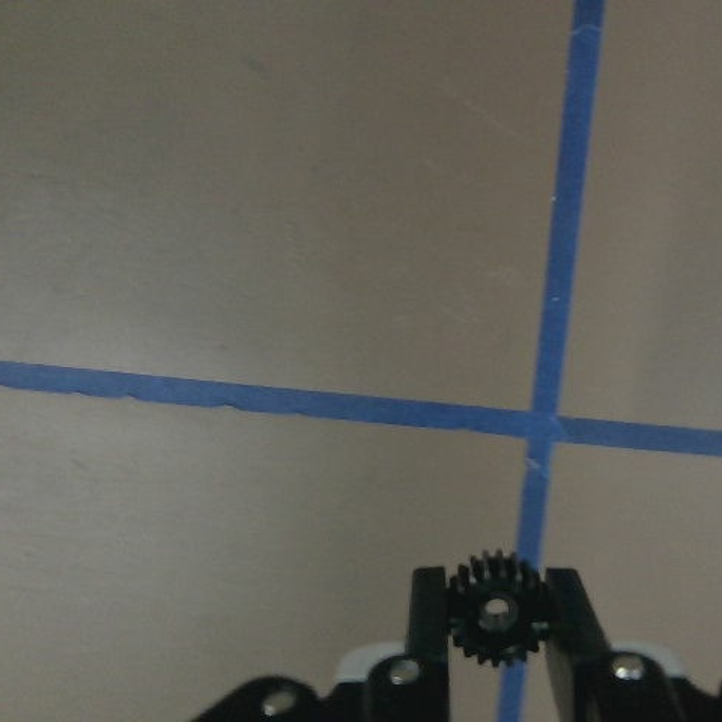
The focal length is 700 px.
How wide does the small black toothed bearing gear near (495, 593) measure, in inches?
0.8 inches.
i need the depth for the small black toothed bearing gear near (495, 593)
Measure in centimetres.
14.2 centimetres.
